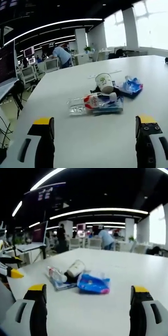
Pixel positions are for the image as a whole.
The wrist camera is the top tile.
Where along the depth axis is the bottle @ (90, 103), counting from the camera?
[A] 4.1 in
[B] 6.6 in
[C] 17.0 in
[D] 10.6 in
[D] 10.6 in
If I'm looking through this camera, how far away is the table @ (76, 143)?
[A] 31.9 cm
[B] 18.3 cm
[B] 18.3 cm
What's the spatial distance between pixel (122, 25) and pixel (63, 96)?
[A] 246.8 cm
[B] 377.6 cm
[B] 377.6 cm
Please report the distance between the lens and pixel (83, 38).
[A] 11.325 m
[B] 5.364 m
[B] 5.364 m
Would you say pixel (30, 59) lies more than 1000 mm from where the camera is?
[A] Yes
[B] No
[A] Yes
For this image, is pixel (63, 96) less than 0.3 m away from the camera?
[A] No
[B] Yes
[A] No
